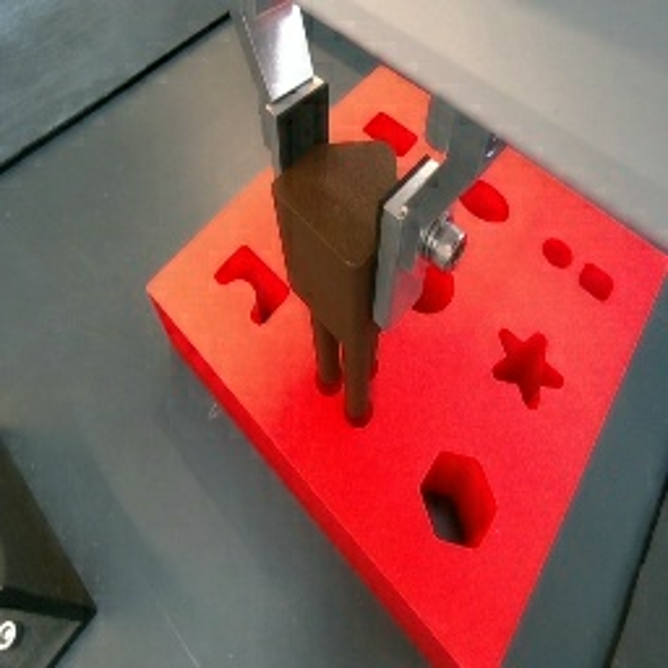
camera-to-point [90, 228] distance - 32.3 centimetres
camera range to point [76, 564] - 22.5 centimetres
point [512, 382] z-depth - 25.1 centimetres
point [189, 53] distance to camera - 41.8 centimetres
